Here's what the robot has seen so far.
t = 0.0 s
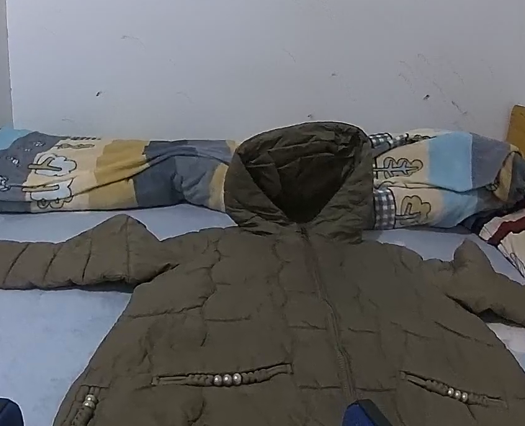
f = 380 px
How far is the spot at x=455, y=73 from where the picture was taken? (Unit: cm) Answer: Maybe 122.7 cm.
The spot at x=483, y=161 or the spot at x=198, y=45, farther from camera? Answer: the spot at x=198, y=45
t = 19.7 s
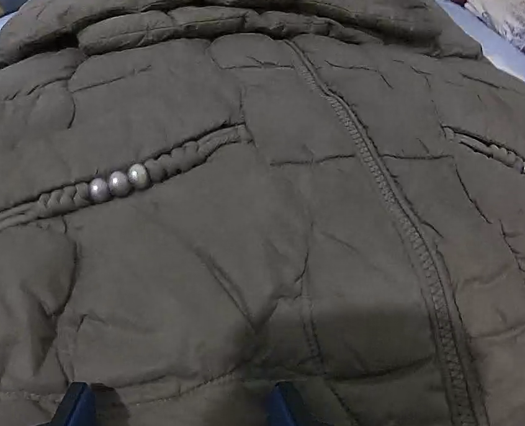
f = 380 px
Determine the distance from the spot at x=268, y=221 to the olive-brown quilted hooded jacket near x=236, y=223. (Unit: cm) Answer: roughly 1.3 cm
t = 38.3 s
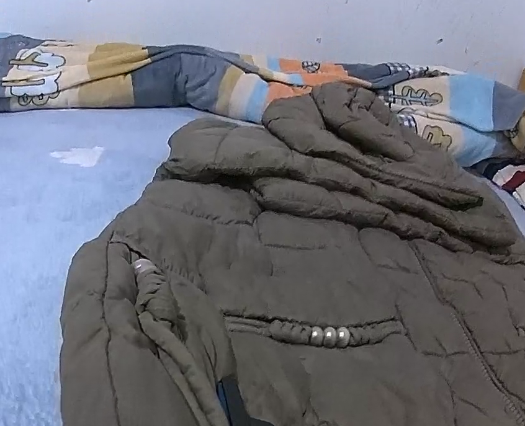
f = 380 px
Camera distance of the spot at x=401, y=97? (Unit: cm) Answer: It's 86.9 cm away.
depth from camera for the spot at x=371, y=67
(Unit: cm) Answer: The spot at x=371, y=67 sits about 91.4 cm away.
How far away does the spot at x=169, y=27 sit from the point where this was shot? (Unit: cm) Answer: Looks like 108.5 cm.
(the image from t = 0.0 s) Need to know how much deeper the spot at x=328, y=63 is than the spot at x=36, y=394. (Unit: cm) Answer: 91.3 cm, approximately.
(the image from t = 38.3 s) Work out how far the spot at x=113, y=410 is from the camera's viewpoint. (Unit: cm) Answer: Roughly 6.6 cm from the viewpoint.
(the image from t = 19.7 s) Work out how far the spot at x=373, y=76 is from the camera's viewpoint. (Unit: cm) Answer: Estimated at 24.4 cm.
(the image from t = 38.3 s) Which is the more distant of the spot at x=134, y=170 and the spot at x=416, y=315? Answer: The spot at x=134, y=170, I'd say.
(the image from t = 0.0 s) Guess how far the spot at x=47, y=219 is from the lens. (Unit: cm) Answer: I'd say 76.5 cm.
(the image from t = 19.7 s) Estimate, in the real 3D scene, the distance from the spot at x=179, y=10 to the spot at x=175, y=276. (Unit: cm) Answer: Best guess: 22.3 cm.
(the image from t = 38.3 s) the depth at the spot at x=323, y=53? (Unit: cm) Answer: Around 116.7 cm.
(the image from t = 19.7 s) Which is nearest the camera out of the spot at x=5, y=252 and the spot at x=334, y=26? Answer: The spot at x=5, y=252 is closer to the camera.
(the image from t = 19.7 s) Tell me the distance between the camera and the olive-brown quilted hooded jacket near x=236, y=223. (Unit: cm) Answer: Looks like 14.8 cm.
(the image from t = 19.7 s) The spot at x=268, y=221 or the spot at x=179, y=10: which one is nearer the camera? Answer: The spot at x=268, y=221 is nearer the lens.
